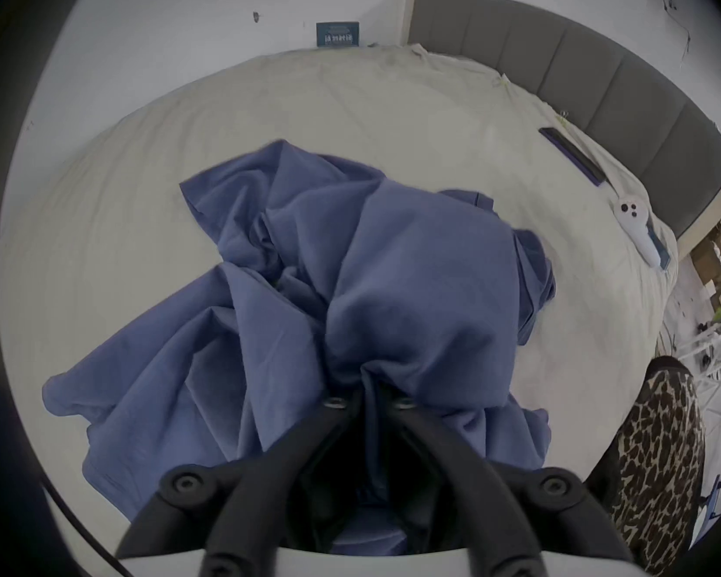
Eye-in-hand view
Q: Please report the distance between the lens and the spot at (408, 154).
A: 9.6 in
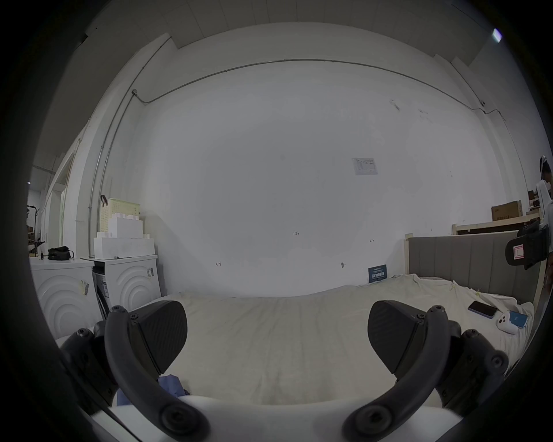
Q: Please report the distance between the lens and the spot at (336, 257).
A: 46.3 in
